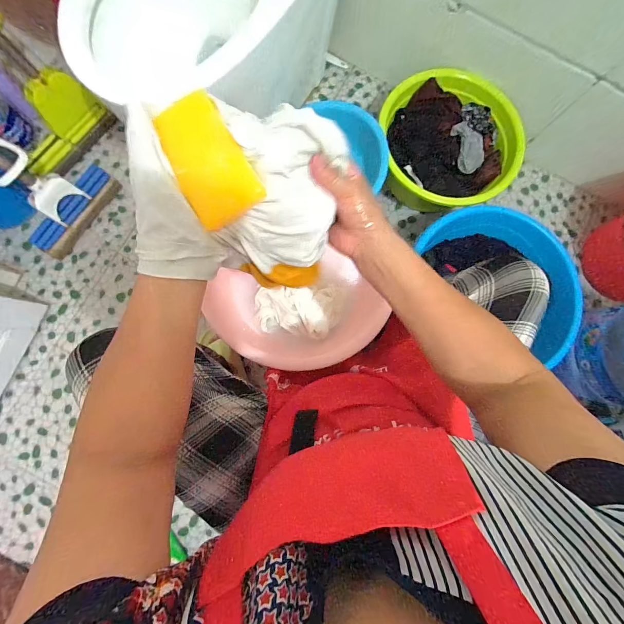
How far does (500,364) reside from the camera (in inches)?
12.09

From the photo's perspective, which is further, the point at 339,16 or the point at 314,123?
the point at 339,16

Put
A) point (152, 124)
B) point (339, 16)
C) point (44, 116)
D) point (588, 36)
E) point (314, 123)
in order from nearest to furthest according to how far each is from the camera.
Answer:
point (152, 124), point (314, 123), point (588, 36), point (44, 116), point (339, 16)

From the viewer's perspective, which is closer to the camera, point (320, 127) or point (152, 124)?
point (152, 124)

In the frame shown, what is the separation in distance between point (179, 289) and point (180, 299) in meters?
0.01

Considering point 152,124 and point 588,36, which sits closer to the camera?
point 152,124

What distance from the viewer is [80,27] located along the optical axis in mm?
540

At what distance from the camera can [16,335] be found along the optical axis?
781 millimetres

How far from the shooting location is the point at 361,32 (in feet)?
3.48

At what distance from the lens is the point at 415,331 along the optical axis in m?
0.34

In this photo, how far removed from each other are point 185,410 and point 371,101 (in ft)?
3.56

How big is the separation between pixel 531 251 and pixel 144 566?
3.033 feet

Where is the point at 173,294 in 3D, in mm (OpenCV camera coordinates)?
(-136, -17, 297)

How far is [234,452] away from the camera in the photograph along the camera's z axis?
39.7 cm

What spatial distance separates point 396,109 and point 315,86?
0.29 metres

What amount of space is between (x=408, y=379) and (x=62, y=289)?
971 millimetres

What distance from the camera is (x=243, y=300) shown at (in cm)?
69.9

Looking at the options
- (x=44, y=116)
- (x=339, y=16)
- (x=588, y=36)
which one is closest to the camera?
(x=588, y=36)

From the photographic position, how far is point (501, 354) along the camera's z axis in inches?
12.18

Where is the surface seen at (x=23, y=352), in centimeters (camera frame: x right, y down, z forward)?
(-77.1, 10.8, 81.1)

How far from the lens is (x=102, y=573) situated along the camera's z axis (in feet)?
0.71

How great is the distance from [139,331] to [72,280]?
2.620 feet

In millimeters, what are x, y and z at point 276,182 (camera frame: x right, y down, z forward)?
(-33, -122, 287)
